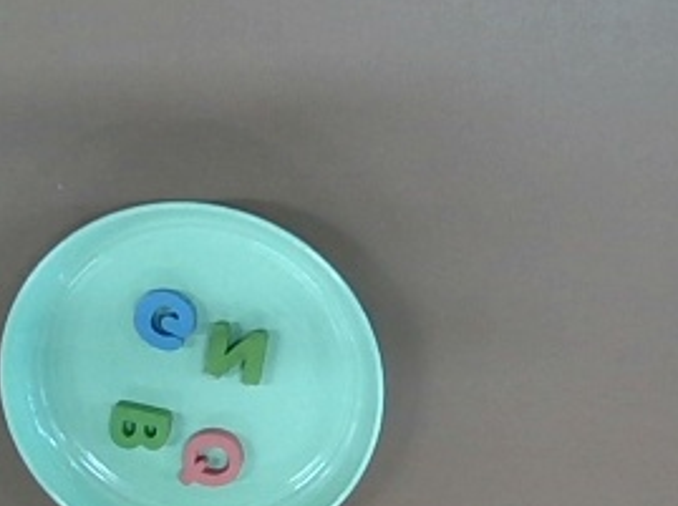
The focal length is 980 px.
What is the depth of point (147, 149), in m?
0.491
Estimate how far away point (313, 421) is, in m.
0.532
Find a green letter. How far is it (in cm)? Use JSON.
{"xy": [225, 353], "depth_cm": 51.7}
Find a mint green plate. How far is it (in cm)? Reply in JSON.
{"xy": [79, 356], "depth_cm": 51.9}
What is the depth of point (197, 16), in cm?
47.2
